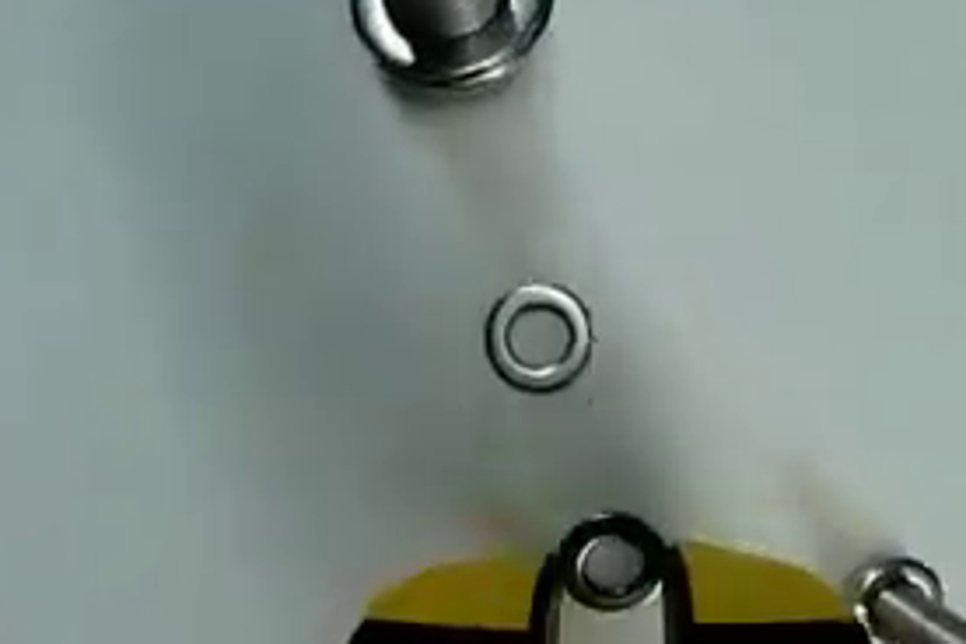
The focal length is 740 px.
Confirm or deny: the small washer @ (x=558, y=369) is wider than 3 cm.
No
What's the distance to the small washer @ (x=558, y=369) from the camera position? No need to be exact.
13 cm
